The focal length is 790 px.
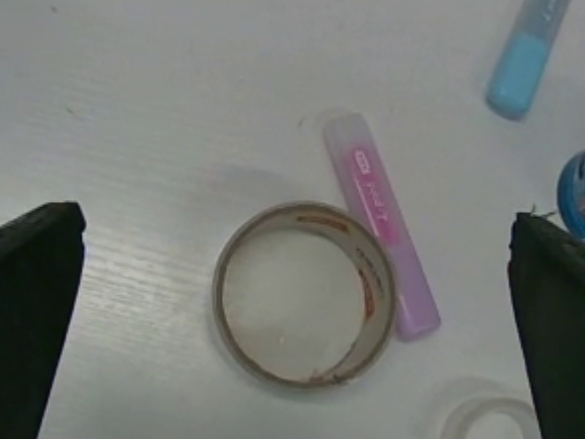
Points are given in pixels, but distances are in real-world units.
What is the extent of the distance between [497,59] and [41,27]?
0.25 m

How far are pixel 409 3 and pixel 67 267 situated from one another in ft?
1.11

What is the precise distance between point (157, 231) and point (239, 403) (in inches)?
3.61

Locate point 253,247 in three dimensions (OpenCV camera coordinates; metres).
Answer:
(-0.019, 0.013, 0.398)

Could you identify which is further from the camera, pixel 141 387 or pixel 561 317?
pixel 141 387

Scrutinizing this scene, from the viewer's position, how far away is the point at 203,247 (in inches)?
15.57

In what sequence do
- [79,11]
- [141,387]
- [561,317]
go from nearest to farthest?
[561,317] < [141,387] < [79,11]

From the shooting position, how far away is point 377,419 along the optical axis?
1.299 feet

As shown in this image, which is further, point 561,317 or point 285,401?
point 285,401

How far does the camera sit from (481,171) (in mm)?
428

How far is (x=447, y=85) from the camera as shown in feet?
1.42

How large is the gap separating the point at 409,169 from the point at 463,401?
122 mm

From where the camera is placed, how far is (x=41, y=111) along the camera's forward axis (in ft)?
1.29

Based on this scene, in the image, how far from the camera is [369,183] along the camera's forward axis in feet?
1.32

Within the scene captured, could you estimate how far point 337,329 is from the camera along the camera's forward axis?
399 millimetres

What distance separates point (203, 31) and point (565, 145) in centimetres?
21.3

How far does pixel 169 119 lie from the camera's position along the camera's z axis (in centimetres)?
40.3

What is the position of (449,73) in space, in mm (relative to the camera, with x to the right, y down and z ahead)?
(89, -82, 435)

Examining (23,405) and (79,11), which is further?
(79,11)

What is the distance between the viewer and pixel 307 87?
0.42m

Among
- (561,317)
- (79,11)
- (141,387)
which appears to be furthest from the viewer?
(79,11)

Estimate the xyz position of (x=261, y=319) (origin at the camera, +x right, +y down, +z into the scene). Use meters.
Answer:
(-0.015, 0.048, 0.393)

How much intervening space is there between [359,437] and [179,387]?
91 mm
